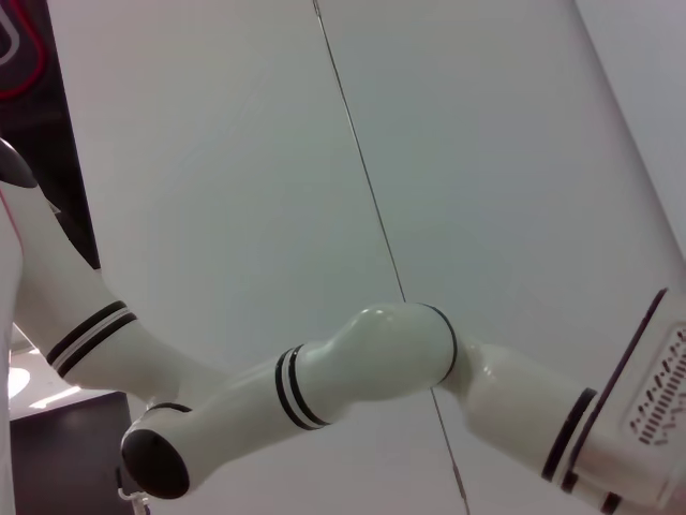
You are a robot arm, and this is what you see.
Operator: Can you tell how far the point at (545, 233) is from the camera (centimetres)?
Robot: 90.2 cm
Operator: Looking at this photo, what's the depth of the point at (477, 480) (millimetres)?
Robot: 824 mm
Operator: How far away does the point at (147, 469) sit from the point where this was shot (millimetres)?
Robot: 521 mm
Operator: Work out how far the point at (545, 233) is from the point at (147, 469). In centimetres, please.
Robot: 61.0 cm
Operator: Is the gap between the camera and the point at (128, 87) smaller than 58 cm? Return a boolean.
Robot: false
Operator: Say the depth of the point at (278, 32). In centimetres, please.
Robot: 96.6 cm
